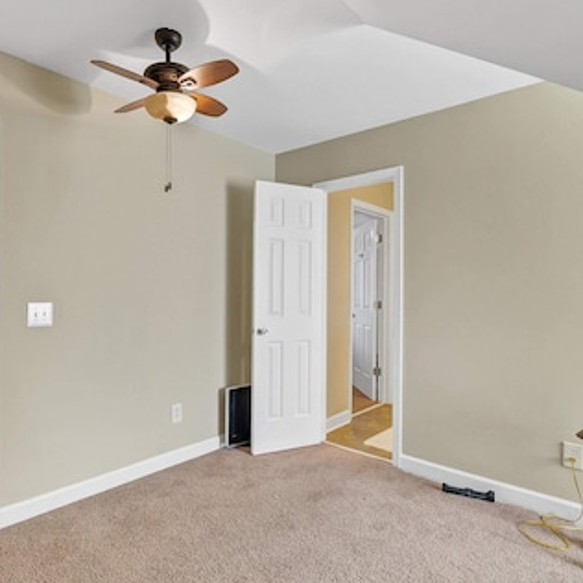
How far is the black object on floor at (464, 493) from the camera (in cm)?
260.0
